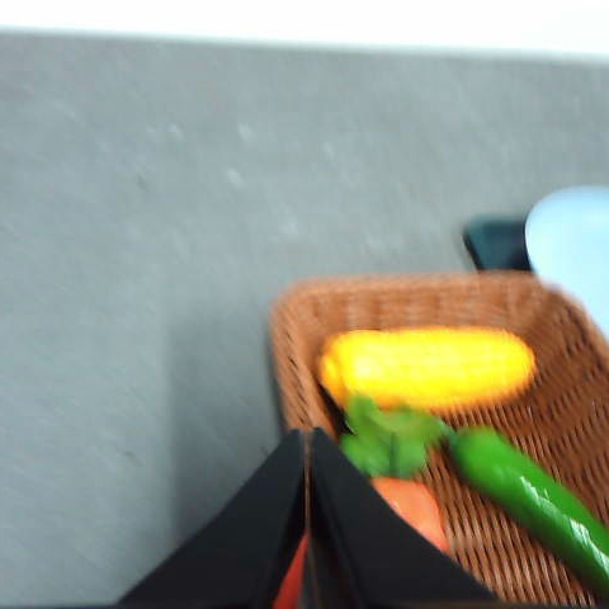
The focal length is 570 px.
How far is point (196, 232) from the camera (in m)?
0.47
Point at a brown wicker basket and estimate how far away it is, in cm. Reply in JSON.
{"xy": [586, 419], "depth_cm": 33.6}
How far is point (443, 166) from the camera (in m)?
0.58
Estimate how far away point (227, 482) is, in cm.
32.2
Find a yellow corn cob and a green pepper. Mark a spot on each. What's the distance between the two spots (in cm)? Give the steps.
Yellow corn cob: at (432, 368), depth ≈ 32.0 cm
Green pepper: at (491, 463), depth ≈ 30.1 cm
Gap in the image plane ≈ 5.4 cm
Depth gap = 32.0 - 30.1 = 1.9 cm
Straight-line distance = √(gap in the image plane² + depth gap²) = √(5.4² + 1.9²) = 5.7 cm
